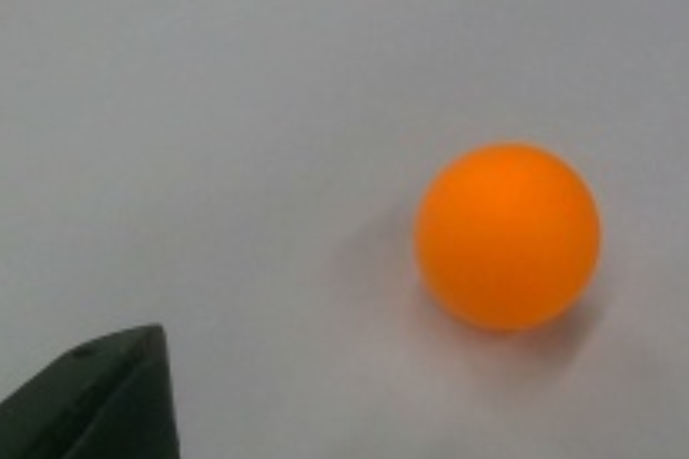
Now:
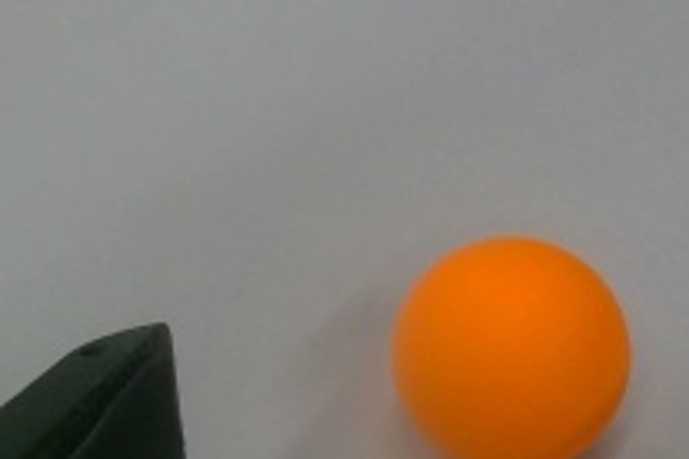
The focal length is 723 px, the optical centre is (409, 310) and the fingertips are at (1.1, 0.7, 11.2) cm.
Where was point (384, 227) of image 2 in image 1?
[400, 164]
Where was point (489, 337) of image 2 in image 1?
[490, 215]
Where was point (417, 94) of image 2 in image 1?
[423, 60]
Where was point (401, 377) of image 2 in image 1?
[422, 259]
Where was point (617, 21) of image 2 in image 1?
[600, 1]
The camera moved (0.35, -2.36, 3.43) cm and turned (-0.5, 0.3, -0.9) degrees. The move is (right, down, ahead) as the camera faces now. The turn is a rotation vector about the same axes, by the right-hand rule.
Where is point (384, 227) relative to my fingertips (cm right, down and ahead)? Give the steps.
In image 1: (400, 164)
Lens distortion: small
With the camera's turn undone = (400, 164) rotated by (0.5, -0.3, 0.9) degrees = (399, 157)
Shift in y = 157 − 227 = -70 px
Pixels from centre = 157 − 310 = -153 px
Depth = (focal length × move down − pixels from centre × move ahead) ÷ shift = (723 × (-2.36) − (-153) × 3.43) ÷ (-70) = (-1706.28 − (-524.79)) ÷ (-70) = -1181.49 ÷ (-70) = 16.9 cm
Right of the camera = (x − centre x) × depth ÷ focal length = (384 − 409) × 16.9 ÷ 723 = -0.6 cm
Down from the camera = (y − centre y) × depth ÷ focal length = (227 − 310) × 16.9 ÷ 723 = -1.9 cm
Offset = (right, down, depth) − fingertips = (-0.6, -1.9, 16.9) − (1.1, 0.7, 11.2) = (-1.7, -2.6, 5.7) cm
Is that point where the fingertips would close? no
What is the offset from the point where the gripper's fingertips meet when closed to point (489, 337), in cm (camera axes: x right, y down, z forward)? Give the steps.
In image 1: (490, 215)
Lens distortion: small
With the camera's turn undone = (490, 215) rotated by (0.5, -0.3, 0.9) degrees = (488, 210)
Shift in y = 210 − 337 = -127 px
Pixels from centre = 210 − 310 = -100 px
Depth = (focal length × move down − pixels from centre × move ahead) ÷ shift = (723 × (-2.36) − (-100) × 3.43) ÷ (-127) = (-1706.28 − (-343)) ÷ (-127) = -1363.28 ÷ (-127) = 10.7 cm
Right of the camera = (x − centre x) × depth ÷ focal length = (489 − 409) × 10.7 ÷ 723 = 1.2 cm
Down from the camera = (y − centre y) × depth ÷ focal length = (337 − 310) × 10.7 ÷ 723 = 0.4 cm
Offset = (right, down, depth) − fingertips = (1.2, 0.4, 10.7) − (1.1, 0.7, 11.2) = (0.1, -0.3, -0.5) cm
Is that point where the fingertips would close? yes
